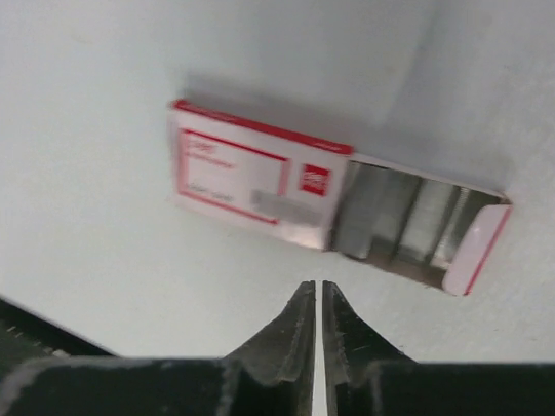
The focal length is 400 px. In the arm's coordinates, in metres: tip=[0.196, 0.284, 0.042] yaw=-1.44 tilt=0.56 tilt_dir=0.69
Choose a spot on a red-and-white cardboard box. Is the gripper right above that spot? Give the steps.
Red-and-white cardboard box: at (256, 176)
Spot straight below the gripper: (331, 269)
Offset right in the picture ≈ -0.022 m
Offset up in the picture ≈ 0.041 m
Picture right, in the arm's axes = (cos(yaw), sin(yaw)) = (cos(-1.44), sin(-1.44)) = (0.130, -0.991)
Picture up, in the arm's axes = (-sin(yaw), cos(yaw)) = (0.991, 0.130)
Move = offset right * picture right + offset up * picture up = -0.022 * (0.130, -0.991) + 0.041 * (0.991, 0.130) = (0.038, 0.027) m
Goal = tip + move = (0.196, 0.284) + (0.038, 0.027) = (0.234, 0.311) m
Length of the move = sqrt(0.038^2 + 0.027^2) = 0.047 m
Lined up (within 0.02 m)? 0.047 >= 0.02, so no
